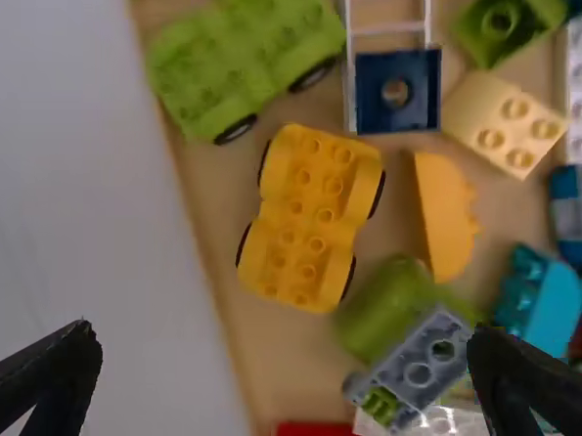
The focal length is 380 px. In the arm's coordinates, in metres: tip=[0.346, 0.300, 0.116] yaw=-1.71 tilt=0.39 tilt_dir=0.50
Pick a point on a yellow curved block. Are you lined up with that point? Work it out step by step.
Yellow curved block: pixel (444, 216)
Going straight down, the gripper lands at: (330, 241)
Error right in the picture ≈ 0.055 m
Error up in the picture ≈ 0.015 m
Picture right, in the arm's axes = (cos(yaw), sin(yaw)) = (cos(-1.71), sin(-1.71)) = (-0.139, -0.990)
Picture up, in the arm's axes = (-sin(yaw), cos(yaw)) = (0.990, -0.139)
Move = error right × picture right + error up × picture up = 0.055 × (-0.139, -0.990) + 0.015 × (0.990, -0.139) = (0.007, -0.057) m
Target = tip + move = (0.346, 0.300) + (0.007, -0.057) = (0.353, 0.243) m
Distance to move = √(0.007² + (-0.057)²) = 0.057 m
Lined up (within 0.02 m)? 0.057 ≥ 0.02, so no
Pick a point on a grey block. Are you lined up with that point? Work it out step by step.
Grey block: pixel (418, 366)
Going straight down, the gripper lands at: (330, 241)
Error right in the picture ≈ 0.045 m
Error up in the picture ≈ -0.057 m
Picture right, in the arm's axes = (cos(yaw), sin(yaw)) = (cos(-1.71), sin(-1.71)) = (-0.139, -0.990)
Picture up, in the arm's axes = (-sin(yaw), cos(yaw)) = (0.990, -0.139)
Move = error right × picture right + error up × picture up = 0.045 × (-0.139, -0.990) + (-0.057) × (0.990, -0.139) = (-0.063, -0.037) m
Target = tip + move = (0.346, 0.300) + (-0.063, -0.037) = (0.283, 0.263) m
Distance to move = √((-0.063)² + (-0.037)²) = 0.073 m
Lined up (within 0.02 m)? 0.073 ≥ 0.02, so no
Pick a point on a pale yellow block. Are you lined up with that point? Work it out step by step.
Pale yellow block: pixel (505, 124)
Going straight down, the gripper lands at: (330, 241)
Error right in the picture ≈ 0.082 m
Error up in the picture ≈ 0.060 m
Picture right, in the arm's axes = (cos(yaw), sin(yaw)) = (cos(-1.71), sin(-1.71)) = (-0.139, -0.990)
Picture up, in the arm's axes = (-sin(yaw), cos(yaw)) = (0.990, -0.139)
Move = error right × picture right + error up × picture up = 0.082 × (-0.139, -0.990) + 0.060 × (0.990, -0.139) = (0.048, -0.090) m
Target = tip + move = (0.346, 0.300) + (0.048, -0.090) = (0.394, 0.210) m
Distance to move = √(0.048² + (-0.090)²) = 0.102 m
Lined up (within 0.02 m)? 0.102 ≥ 0.02, so no
